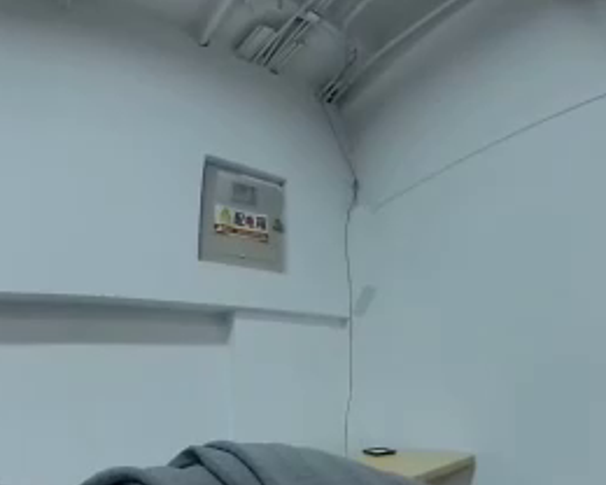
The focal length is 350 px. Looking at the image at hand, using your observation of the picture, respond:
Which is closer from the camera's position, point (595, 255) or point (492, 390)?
point (595, 255)

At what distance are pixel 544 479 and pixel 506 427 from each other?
244 millimetres

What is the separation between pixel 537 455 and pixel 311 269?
1323 mm

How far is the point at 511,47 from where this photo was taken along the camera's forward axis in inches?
58.92

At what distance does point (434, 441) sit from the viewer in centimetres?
127.5

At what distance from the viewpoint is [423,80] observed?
1929 millimetres

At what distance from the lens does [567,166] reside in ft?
3.71

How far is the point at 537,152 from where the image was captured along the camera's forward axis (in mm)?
1255

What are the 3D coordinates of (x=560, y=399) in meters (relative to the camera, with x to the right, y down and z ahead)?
(0.867, 0.490, 0.896)

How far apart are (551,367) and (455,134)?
1.17 m

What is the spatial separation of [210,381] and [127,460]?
465 mm

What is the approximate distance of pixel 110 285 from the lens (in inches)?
52.46

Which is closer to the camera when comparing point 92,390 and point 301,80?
point 92,390

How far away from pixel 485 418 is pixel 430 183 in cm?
113.6

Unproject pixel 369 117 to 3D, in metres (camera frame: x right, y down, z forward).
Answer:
(0.377, -0.780, 2.239)

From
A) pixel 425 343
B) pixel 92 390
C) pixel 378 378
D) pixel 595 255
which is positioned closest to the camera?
pixel 595 255

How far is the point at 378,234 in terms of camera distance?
191.1 centimetres

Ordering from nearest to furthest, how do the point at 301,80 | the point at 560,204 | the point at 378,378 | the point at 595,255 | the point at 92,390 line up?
the point at 595,255, the point at 560,204, the point at 92,390, the point at 378,378, the point at 301,80

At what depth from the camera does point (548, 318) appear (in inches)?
40.54

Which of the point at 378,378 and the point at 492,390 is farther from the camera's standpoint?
the point at 378,378

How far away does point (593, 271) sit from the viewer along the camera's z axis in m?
0.94

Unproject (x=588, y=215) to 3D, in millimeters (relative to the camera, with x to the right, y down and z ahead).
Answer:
(966, -166, 1015)

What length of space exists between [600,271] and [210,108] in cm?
184.0
